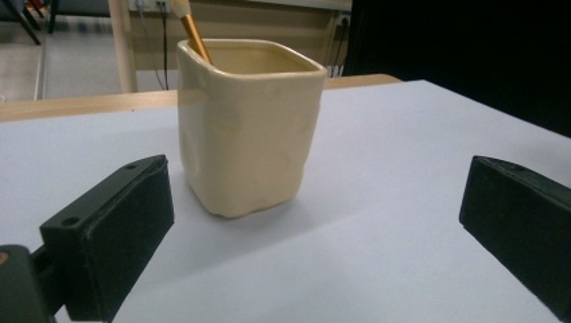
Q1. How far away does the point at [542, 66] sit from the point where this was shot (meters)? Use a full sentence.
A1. The range from the camera to the point at [542, 66] is 0.968 m.

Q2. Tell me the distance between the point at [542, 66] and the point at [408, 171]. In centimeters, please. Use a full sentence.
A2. The 3D distance between the point at [542, 66] and the point at [408, 171] comes to 102.2 cm.

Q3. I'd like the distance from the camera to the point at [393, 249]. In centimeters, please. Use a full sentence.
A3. The point at [393, 249] lies at roughly 22.2 cm from the camera.

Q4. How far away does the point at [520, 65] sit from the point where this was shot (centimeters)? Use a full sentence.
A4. From the viewpoint of this photo, the point at [520, 65] is 101.2 cm away.

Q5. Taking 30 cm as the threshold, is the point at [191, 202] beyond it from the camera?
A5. No

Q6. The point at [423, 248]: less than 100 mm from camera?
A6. No

